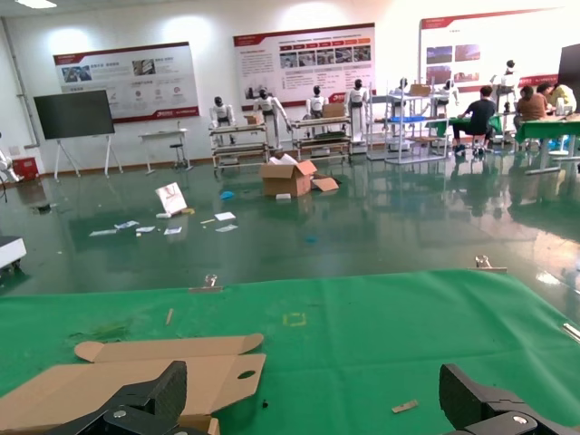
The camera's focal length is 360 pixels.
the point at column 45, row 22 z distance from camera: 600 centimetres
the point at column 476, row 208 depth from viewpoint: 356 centimetres
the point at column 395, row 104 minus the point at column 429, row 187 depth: 179 centimetres
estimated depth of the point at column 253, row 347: 55 centimetres
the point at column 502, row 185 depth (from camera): 428 centimetres
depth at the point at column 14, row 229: 389 centimetres
